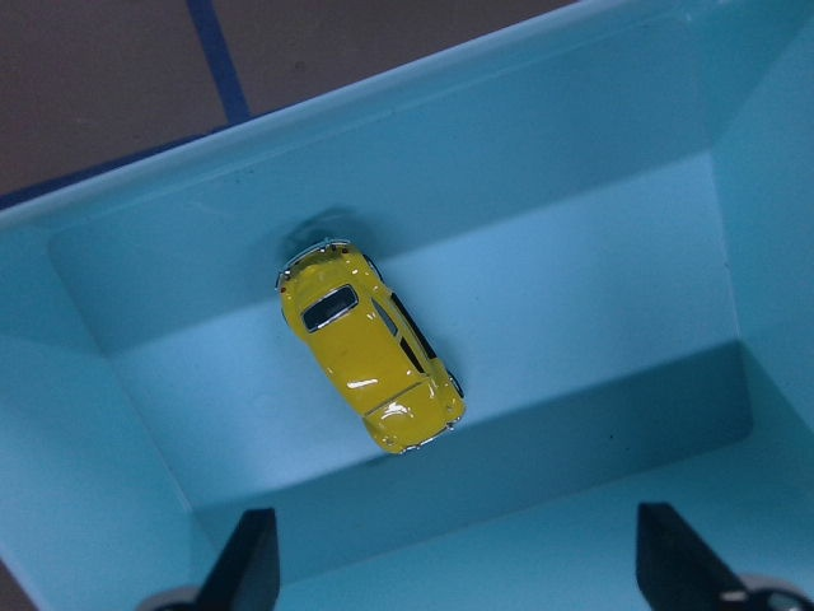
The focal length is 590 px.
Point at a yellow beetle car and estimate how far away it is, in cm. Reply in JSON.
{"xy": [369, 346], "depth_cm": 24.1}
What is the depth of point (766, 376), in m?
0.281
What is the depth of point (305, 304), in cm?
24.1
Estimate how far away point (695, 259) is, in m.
0.275
